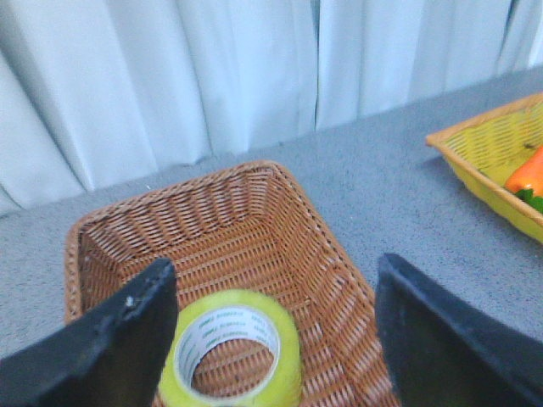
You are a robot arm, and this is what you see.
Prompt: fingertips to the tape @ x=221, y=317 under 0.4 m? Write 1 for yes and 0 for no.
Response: 1

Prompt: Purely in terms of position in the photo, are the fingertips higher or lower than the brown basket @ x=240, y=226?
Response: Lower

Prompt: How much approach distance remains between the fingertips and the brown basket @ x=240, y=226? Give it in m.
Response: 0.338 m

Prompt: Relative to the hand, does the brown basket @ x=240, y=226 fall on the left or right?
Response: Left

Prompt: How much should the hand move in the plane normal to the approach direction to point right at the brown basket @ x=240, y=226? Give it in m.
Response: 0.031 m to the left, 0.141 m down

